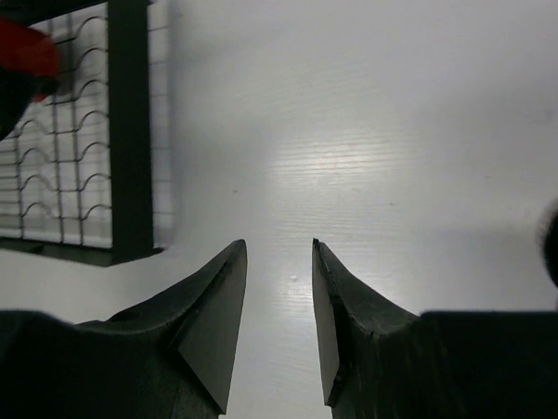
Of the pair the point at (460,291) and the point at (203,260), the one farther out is the point at (203,260).
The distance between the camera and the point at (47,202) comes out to 47.9 centimetres.
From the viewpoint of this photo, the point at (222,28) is 35.4 centimetres away.
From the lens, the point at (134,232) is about 36.3 centimetres away.
